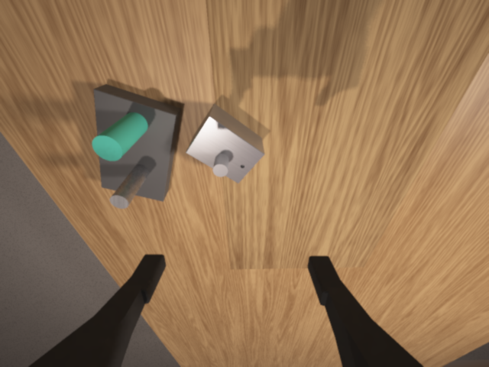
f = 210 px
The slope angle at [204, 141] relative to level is 0°.
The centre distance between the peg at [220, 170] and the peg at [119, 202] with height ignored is 10.0 centimetres.
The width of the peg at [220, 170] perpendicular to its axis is 1.4 centimetres.
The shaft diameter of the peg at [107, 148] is 2.2 centimetres.
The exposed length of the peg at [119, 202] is 5.6 centimetres.
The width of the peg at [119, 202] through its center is 1.7 centimetres.
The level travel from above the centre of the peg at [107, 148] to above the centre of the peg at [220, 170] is 9.2 centimetres.
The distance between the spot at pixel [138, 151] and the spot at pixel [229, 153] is 10.4 centimetres.
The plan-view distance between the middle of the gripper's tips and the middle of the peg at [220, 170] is 2.0 centimetres.
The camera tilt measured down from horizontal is 54°.
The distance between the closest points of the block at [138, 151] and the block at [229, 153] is 1.8 centimetres.
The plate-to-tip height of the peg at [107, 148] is 5.6 centimetres.
